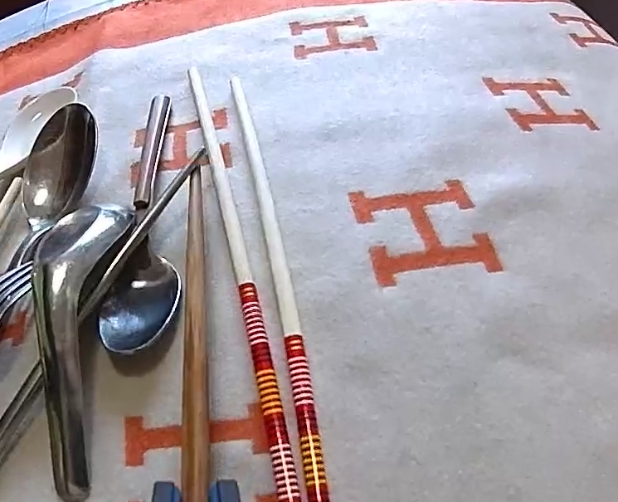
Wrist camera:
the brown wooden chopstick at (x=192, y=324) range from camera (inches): 6
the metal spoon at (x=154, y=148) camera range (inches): 8
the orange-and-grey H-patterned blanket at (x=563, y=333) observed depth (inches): 6
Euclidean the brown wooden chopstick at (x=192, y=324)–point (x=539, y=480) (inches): 5
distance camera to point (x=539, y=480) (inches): 5
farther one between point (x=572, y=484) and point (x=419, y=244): point (x=419, y=244)
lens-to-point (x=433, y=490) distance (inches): 5
